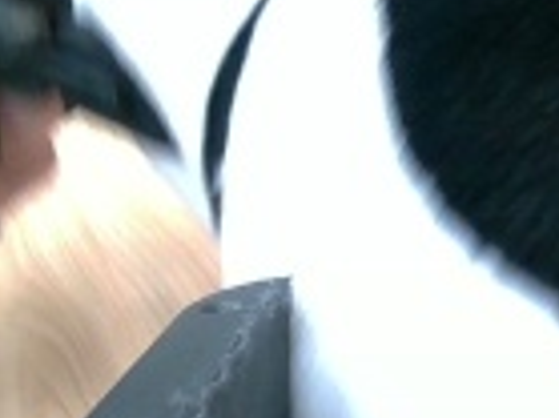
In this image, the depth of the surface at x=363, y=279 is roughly 11.1 centimetres.
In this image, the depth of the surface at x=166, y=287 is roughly 39.2 centimetres.
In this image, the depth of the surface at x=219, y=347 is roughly 8.5 centimetres.
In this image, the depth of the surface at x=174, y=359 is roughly 8.4 centimetres.
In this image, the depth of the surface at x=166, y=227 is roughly 43.0 centimetres.
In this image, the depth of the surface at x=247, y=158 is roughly 13.1 centimetres.
